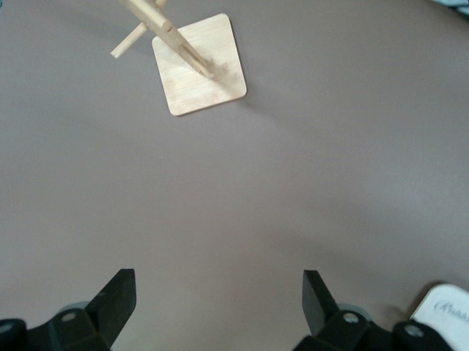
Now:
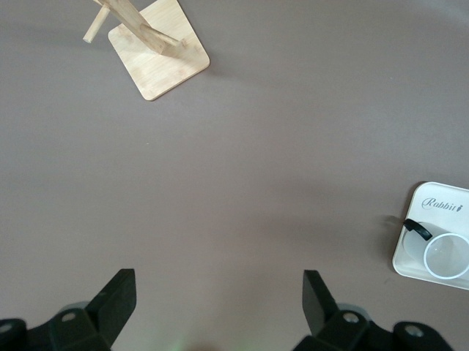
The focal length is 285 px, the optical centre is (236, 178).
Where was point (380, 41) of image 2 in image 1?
[437, 117]
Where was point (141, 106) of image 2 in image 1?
[165, 118]
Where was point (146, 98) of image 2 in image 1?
[172, 112]
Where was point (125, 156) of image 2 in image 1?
[137, 163]
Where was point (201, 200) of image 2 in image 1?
[199, 230]
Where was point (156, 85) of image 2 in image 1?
[185, 102]
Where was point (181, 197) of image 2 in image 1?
[180, 220]
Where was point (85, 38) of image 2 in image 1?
[113, 53]
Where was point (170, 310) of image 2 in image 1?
[139, 328]
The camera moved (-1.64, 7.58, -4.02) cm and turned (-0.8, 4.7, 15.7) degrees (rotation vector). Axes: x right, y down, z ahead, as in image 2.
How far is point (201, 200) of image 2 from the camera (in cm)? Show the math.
Same point in image 1: (199, 230)
Lens distortion: small
With the camera's turn undone = (199, 230) rotated by (0.8, -4.7, -15.7) degrees = (191, 238)
Parallax in y = 238 - 200 = 38 px
Pixels from centre = 238 - 178 = 60 px
Depth = (focal length * move down - pixels from centre * move ahead) / parallax = (285 * 7.58 - 60 * (-4.02)) / 38 = (2160.3 - (-241.2)) / 38 = 2401.5 / 38 = 63.2 cm
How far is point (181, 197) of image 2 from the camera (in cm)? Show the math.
Same point in image 1: (180, 220)
Lens distortion: small
With the camera's turn undone = (180, 220) rotated by (0.8, -4.7, -15.7) degrees = (169, 234)
Parallax in y = 234 - 197 = 37 px
Pixels from centre = 234 - 178 = 56 px
Depth = (focal length * move down - pixels from centre * move ahead) / parallax = (285 * 7.58 - 56 * (-4.02)) / 37 = (2160.3 - (-225.12)) / 37 = 2385.42 / 37 = 64.5 cm
